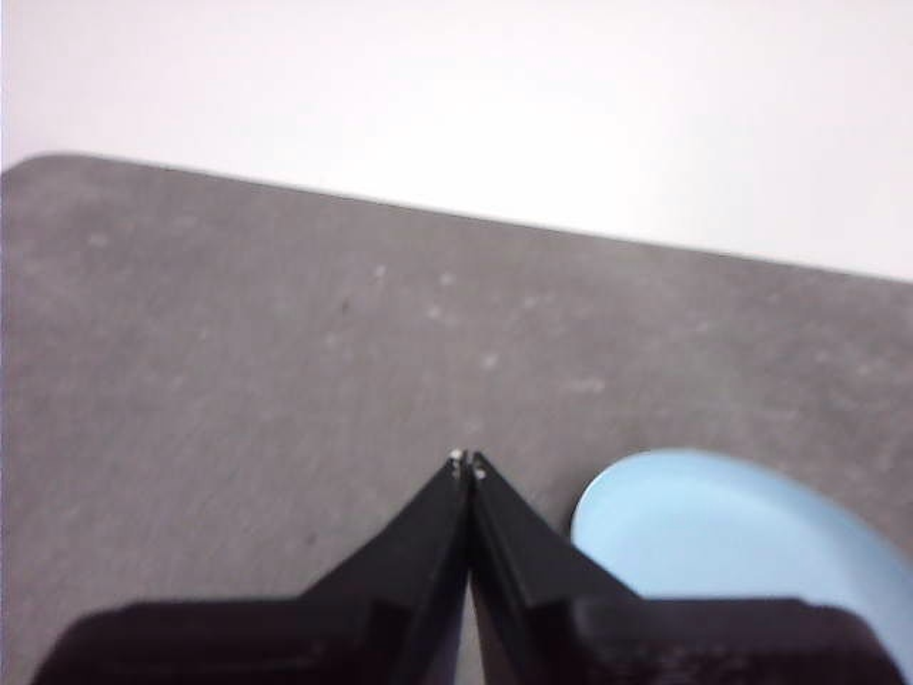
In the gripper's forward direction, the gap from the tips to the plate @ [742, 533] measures 21 cm.
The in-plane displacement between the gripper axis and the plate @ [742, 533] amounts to 17 cm to the right and 17 cm down.
